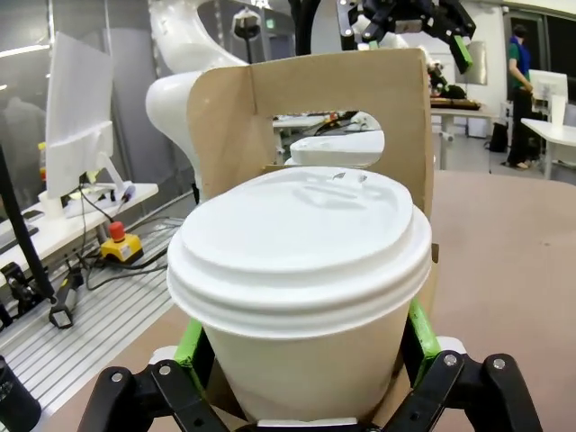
Q: What's the depth of the spot at (32, 98) in this frame? Measure in mm. Number only.
A: 1916
Q: What's the z-distance of the lidded white cup near (301, 297) from the camera? Measure in mm. Number only.
A: 64
Q: What distance separates the lidded white cup near (301, 297) from the spot at (508, 257)? Measure in mm. Number only.
A: 397
Q: How much is the distance from the spot at (409, 249) to the spot at (543, 98)? Measure in mm. Number only.
A: 4668
Q: Work out how far the spot at (441, 377) is from the camera's viewpoint. Measure in mm. Number only.
A: 79
